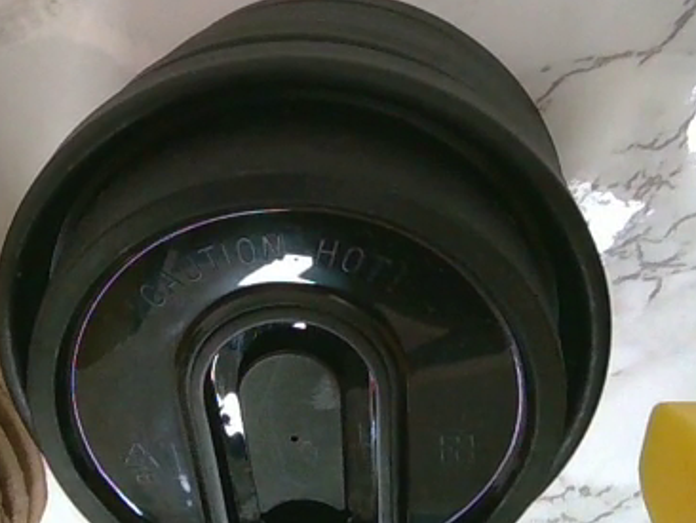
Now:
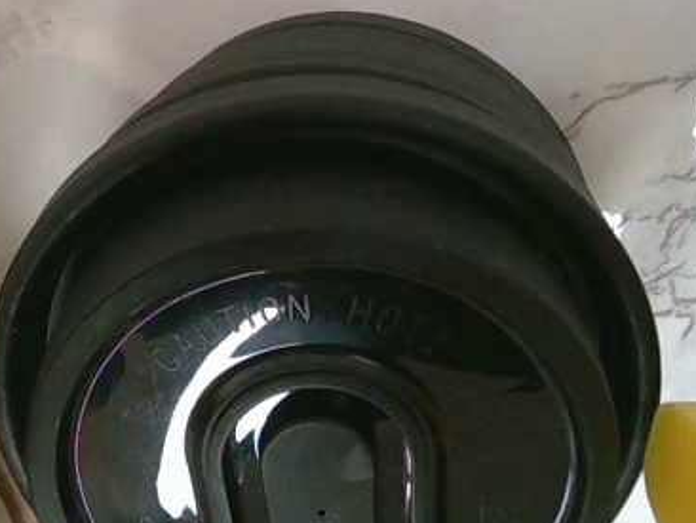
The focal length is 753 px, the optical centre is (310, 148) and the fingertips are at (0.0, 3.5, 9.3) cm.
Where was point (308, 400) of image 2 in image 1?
[281, 333]
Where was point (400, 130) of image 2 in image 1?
[366, 91]
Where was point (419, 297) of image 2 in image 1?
[381, 240]
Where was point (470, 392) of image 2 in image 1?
[429, 330]
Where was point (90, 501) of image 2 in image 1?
[85, 426]
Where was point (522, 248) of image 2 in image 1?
[478, 199]
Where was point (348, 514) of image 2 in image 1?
[319, 441]
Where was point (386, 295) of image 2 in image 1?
[351, 237]
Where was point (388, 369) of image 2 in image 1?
[354, 306]
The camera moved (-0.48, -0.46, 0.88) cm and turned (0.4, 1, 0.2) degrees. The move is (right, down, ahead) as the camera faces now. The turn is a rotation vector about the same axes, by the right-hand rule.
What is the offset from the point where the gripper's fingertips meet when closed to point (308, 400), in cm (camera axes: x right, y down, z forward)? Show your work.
Match in image 1: (281, 333)
Lens distortion: small
Without the rotation = (281, 333) rotated by (-0.4, -1, -0.2) degrees = (268, 339)
Disparity in y = 339 − 400 = -61 px
Pixels from centre = 339 − 148 = 191 px
Depth = (focal length × move down − pixels from centre × move ahead) ÷ disparity = (753 × (-0.46) − 191 × 0.88) ÷ (-61) = (-346.38 − 168.08) ÷ (-61) = -514.46 ÷ (-61) = 8.4 cm
Right of the camera = (x − centre x) × depth ÷ focal length = (308 − 310) × 8.4 ÷ 753 = 0.0 cm
Down from the camera = (y − centre y) × depth ÷ focal length = (400 − 148) × 8.4 ÷ 753 = 2.8 cm
From the fingertips = (right, down, depth) − fingertips = (0.0, 2.8, 8.4) − (0.0, 3.5, 9.3) = (0.0, -0.7, -0.9) cm
Between the fingers? maybe
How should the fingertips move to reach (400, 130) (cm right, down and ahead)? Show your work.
Match in image 1: (366, 91)
Lens distortion: small
Without the rotation = (366, 91) rotated by (-0.4, -1, -0.2) degrees = (353, 96)
Disparity in x = 353 − 400 = -47 px
Pixels from centre = 353 − 310 = 43 px
Depth = (focal length × move right − pixels from centre × move ahead) ÷ disparity = (753 × (-0.48) − 43 × 0.88) ÷ (-47) = (-361.44 − 37.84) ÷ (-47) = -399.28 ÷ (-47) = 8.5 cm
Right of the camera = (x − centre x) × depth ÷ focal length = (400 − 310) × 8.5 ÷ 753 = 1.0 cm
Down from the camera = (y − centre y) × depth ÷ focal length = (130 − 148) × 8.5 ÷ 753 = -0.2 cm
From the fingertips = (right, down, depth) − fingertips = (1.0, -0.2, 8.5) − (0.0, 3.5, 9.3) = (1.0, -3.7, -0.8) cm
Between the fingers? no
